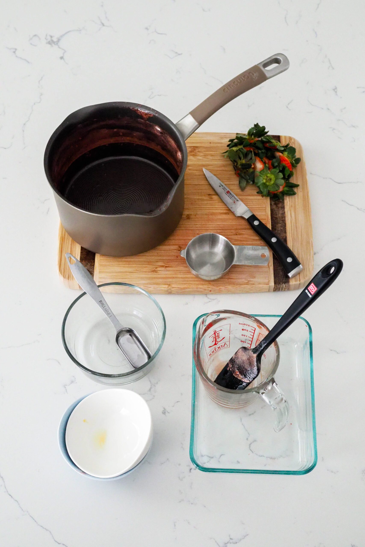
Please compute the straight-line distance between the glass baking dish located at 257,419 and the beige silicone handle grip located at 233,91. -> 0.397 meters
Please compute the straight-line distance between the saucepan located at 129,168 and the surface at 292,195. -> 0.218 meters
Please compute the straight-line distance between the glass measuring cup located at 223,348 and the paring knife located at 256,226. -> 0.169 meters
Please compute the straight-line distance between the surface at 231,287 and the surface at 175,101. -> 0.311 meters
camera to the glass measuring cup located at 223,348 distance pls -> 0.933 meters
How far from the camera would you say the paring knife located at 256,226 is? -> 1.000 meters
